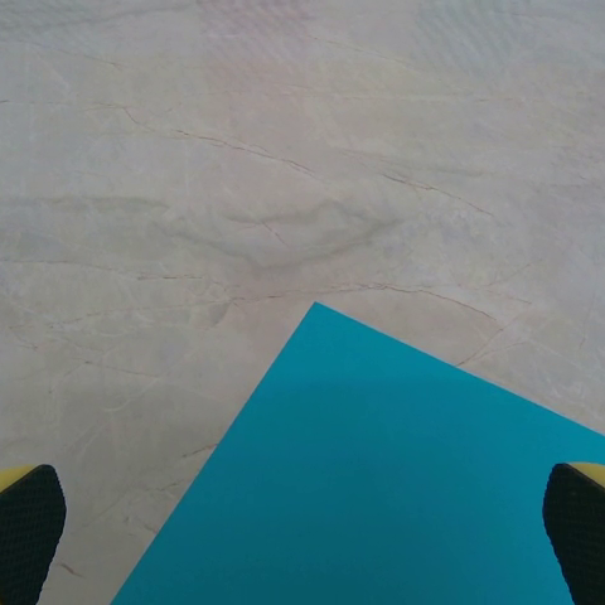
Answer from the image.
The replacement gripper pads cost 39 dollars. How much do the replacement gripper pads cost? They cost 39 dollars.
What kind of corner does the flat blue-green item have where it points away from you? A sharp, roughly square corner
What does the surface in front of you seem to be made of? It looks like marble or a marble-effect material.
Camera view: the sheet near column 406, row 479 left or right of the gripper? Right.
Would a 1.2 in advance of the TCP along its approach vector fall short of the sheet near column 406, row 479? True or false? True.
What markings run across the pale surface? Thin brownish veins and grey streaks
